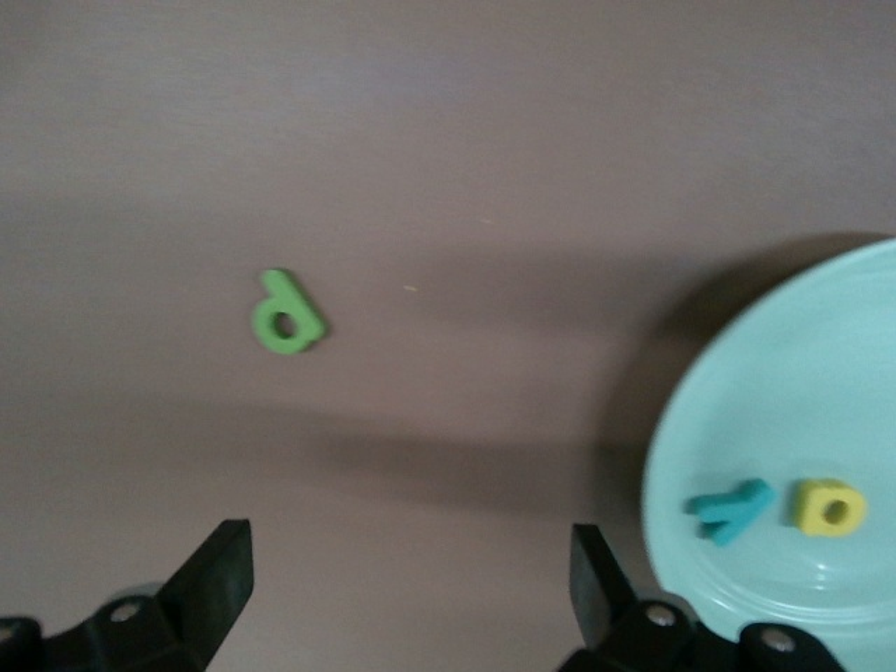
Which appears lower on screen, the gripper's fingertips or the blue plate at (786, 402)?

the gripper's fingertips

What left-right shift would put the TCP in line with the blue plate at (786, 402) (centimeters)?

14.9 to the right

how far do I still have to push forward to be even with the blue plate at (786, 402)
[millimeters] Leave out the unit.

60

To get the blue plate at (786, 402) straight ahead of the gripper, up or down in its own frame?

up

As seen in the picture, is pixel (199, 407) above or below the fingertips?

above

